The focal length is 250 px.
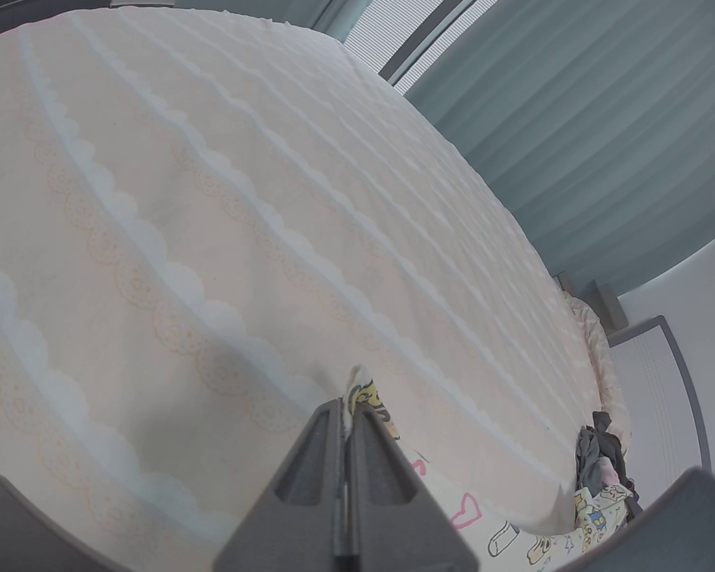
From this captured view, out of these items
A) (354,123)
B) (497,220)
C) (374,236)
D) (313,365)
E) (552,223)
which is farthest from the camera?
(552,223)

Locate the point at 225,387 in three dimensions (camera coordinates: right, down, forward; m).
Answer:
(-0.059, 0.047, 0.103)

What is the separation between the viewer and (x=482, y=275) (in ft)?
1.204

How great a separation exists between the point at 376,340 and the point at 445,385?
0.079 m

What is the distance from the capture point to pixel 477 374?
0.239 m

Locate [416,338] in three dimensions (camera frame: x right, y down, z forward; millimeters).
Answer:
(47, 43, 202)

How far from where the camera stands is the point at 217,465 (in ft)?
0.280

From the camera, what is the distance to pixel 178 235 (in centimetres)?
11.8

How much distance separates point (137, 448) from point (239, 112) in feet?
0.861

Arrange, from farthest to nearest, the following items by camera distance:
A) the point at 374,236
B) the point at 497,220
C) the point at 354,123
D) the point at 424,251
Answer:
the point at 497,220 → the point at 354,123 → the point at 424,251 → the point at 374,236

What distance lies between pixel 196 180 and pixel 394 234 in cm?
18.4

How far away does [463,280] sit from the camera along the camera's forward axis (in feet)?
1.026

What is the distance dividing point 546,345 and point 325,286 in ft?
1.698

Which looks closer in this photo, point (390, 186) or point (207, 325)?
point (207, 325)

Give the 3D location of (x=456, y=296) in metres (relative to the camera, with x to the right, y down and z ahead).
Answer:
(0.111, 0.012, 0.279)

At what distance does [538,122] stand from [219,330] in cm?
137.0

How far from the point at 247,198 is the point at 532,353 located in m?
0.461

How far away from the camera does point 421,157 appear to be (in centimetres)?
46.4

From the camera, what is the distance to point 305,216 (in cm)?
18.6

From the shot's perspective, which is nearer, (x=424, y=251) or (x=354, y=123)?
(x=424, y=251)

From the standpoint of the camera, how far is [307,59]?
398 millimetres

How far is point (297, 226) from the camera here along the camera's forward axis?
0.177 m

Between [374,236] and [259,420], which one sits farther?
[374,236]
